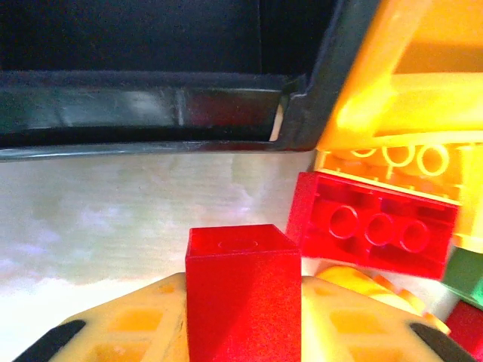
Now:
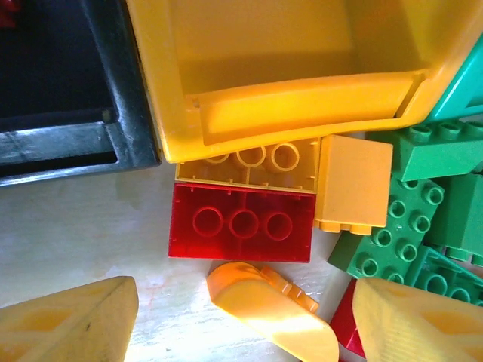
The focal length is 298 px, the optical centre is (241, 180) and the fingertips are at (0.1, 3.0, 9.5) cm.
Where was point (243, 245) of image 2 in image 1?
[371, 252]
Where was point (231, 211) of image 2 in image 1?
[368, 213]
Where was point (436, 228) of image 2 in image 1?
out of view
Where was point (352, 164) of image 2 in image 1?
out of view
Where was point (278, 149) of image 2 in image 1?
[427, 151]
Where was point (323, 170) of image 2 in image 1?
[475, 179]
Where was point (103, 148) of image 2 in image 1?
[263, 123]
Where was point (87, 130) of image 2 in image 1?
[260, 98]
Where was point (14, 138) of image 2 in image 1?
[179, 98]
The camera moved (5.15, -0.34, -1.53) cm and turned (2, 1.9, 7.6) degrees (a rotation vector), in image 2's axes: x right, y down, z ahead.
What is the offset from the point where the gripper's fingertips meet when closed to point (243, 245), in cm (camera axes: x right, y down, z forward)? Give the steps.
Same point in image 1: (371, 252)
Lens distortion: small
With the camera's turn undone = (371, 252) rotated by (-2, -1.9, -7.6) degrees = (369, 245)
Disparity in x = 369 - 243 = 126 px
Pixels from centre = 369 - 241 = 128 px
Depth = (focal length * move right - pixels from centre * move ahead) / disparity = (298 * 5.15 - 128 * (-1.53)) / 126 = (1534.7 - (-195.84)) / 126 = 1730.54 / 126 = 13.7 cm
Right of the camera = (x - centre x) * depth / focal length = (243 - 241) * 13.7 / 298 = 0.1 cm
Down from the camera = (y - centre y) * depth / focal length = (245 - 180) * 13.7 / 298 = 3.0 cm
From the fingertips = (right, down, depth) - fingertips = (0.1, 3.0, 13.7) - (0.1, 3.0, 9.5) = (0.0, 0.0, 4.2) cm
Would the fingertips close on that exact spot? no
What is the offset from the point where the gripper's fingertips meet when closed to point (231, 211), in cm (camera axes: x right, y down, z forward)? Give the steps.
Same point in image 1: (368, 213)
Lens distortion: small
With the camera's turn undone = (368, 213) rotated by (-2, -1.9, -7.6) degrees = (361, 207)
Disparity in x = 361 - 231 = 130 px
Pixels from centre = 361 - 241 = 120 px
Depth = (focal length * move right - pixels from centre * move ahead) / disparity = (298 * 5.15 - 120 * (-1.53)) / 130 = (1534.7 - (-183.6)) / 130 = 1718.3 / 130 = 13.2 cm
Right of the camera = (x - centre x) * depth / focal length = (231 - 241) * 13.2 / 298 = -0.4 cm
Down from the camera = (y - centre y) * depth / focal length = (211 - 180) * 13.2 / 298 = 1.4 cm
From the fingertips = (right, down, depth) - fingertips = (-0.4, 1.4, 13.2) - (0.1, 3.0, 9.5) = (-0.5, -1.6, 3.7) cm
Would the fingertips close on that exact spot? no
